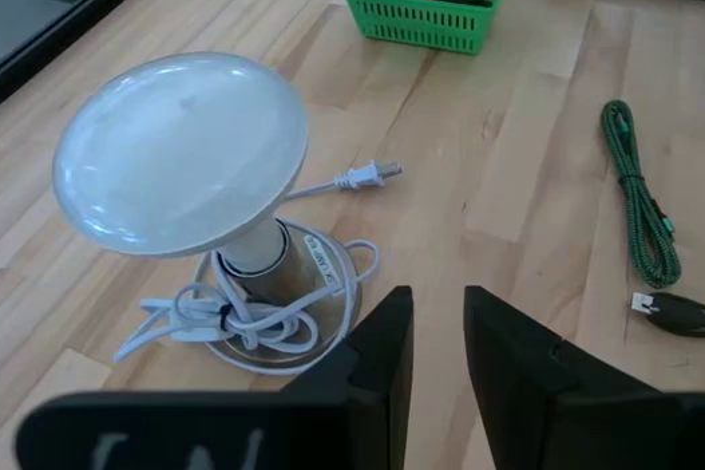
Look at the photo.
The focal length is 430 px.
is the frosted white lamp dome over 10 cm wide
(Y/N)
N

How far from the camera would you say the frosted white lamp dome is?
14.8 cm

